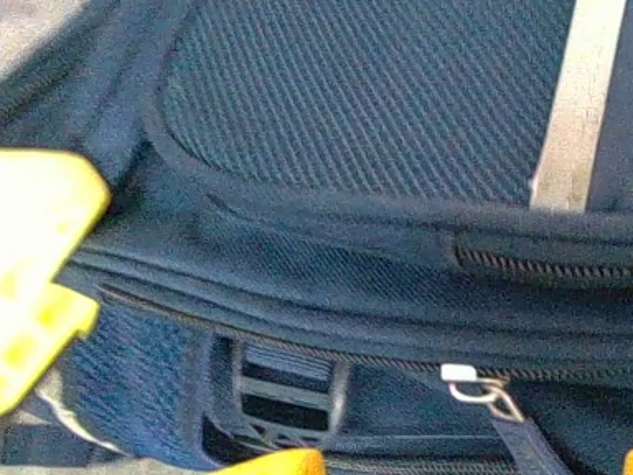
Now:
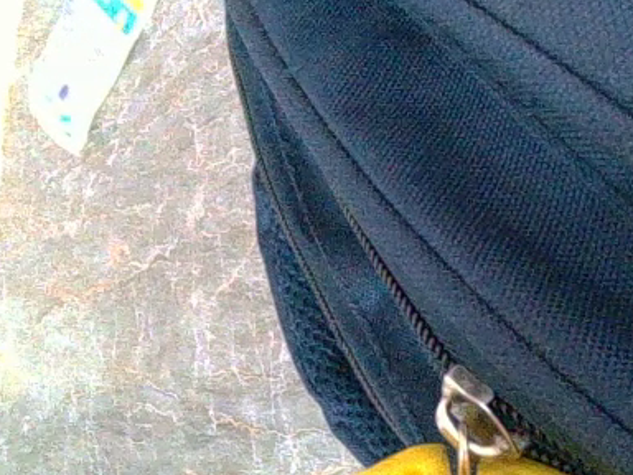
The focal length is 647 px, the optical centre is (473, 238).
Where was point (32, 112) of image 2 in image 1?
out of view
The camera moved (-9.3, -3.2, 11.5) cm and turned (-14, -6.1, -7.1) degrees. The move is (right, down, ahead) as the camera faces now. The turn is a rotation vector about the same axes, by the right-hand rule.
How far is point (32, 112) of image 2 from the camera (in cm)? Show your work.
Match in image 1: out of view, so can't triangulate
Depth ~ 43.1 cm
